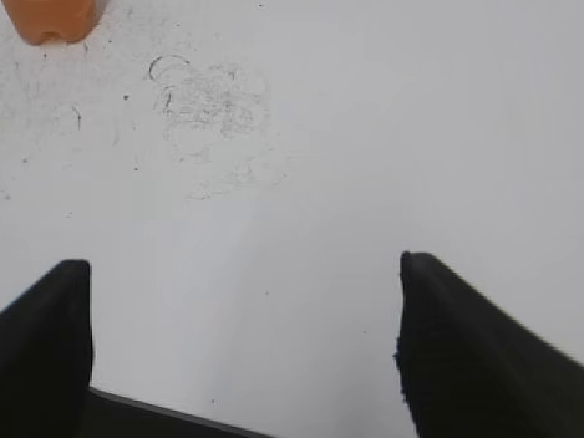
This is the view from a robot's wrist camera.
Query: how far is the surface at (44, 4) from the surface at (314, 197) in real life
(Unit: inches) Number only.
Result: 8.4
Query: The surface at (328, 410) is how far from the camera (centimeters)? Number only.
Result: 31.9
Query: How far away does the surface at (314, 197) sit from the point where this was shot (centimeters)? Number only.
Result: 37.8
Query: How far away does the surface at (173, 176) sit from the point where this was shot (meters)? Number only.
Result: 0.376
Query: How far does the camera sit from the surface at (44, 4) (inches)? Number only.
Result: 14.9
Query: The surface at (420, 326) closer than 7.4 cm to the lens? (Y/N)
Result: N
